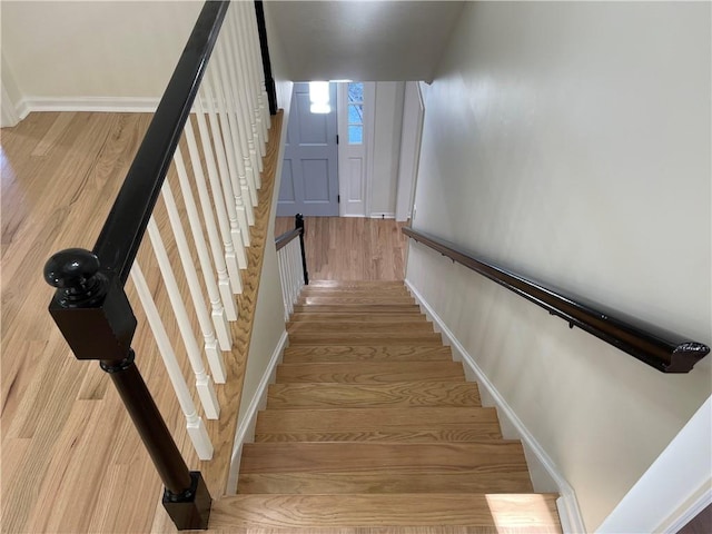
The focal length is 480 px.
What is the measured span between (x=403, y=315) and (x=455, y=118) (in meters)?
1.58

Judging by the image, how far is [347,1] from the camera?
2789 mm

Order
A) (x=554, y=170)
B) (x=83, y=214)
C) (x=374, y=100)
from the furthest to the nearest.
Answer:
(x=374, y=100) → (x=83, y=214) → (x=554, y=170)

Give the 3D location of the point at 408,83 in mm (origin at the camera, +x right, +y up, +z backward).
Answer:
(583, 2018, -5324)

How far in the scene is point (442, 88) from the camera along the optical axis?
3.40m

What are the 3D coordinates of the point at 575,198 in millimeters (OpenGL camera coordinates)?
(609, 190, -1338)

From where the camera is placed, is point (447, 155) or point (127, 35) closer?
point (127, 35)

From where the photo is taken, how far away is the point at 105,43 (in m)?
2.46

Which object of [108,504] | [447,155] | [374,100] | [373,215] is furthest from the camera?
[373,215]

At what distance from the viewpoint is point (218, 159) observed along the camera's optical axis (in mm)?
1538

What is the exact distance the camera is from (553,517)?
135 centimetres

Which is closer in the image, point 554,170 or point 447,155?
point 554,170

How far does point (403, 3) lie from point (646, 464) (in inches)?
105

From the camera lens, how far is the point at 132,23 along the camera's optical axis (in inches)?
94.7

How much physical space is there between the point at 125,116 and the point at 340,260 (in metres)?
3.71

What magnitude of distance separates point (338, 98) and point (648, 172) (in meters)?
4.99

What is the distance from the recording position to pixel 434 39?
320 centimetres

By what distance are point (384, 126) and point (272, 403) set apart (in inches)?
175

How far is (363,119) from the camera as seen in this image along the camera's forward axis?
5.79 metres

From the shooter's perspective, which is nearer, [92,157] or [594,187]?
[594,187]

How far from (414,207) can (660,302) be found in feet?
12.9

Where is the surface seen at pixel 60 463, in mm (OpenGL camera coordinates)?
(-788, -524, -1288)

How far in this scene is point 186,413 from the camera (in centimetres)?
120
